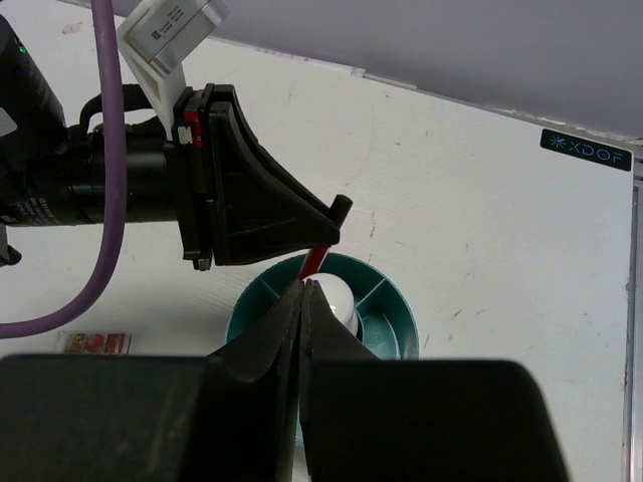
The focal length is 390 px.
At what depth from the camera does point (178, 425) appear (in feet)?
0.101

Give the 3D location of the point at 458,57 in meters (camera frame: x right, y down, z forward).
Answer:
(0.178, -0.246, 0.507)

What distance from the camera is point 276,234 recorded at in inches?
10.27

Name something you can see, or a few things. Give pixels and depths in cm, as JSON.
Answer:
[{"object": "white tag", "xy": [172, 24], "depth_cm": 17.8}, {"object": "desk", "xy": [482, 231], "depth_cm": 44.5}, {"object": "black sticker", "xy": [585, 150], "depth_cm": 49.5}]

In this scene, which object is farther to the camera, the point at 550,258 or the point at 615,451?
the point at 550,258

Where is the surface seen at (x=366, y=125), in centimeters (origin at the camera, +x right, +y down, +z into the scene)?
(5.8, -16.0, 51.5)

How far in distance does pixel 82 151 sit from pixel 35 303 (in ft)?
0.929

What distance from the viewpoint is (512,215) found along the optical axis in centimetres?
45.4

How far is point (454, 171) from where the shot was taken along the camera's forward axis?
48.2cm

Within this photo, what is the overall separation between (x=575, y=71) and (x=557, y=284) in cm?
26.3

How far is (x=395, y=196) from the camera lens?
0.467 m

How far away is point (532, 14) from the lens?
432 mm

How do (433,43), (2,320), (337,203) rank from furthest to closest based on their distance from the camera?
(433,43), (2,320), (337,203)

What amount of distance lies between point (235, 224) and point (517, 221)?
34.7cm

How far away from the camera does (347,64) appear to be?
0.578 m

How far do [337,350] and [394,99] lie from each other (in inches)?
20.12

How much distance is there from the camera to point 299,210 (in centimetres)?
25.4

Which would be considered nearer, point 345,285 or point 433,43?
point 345,285
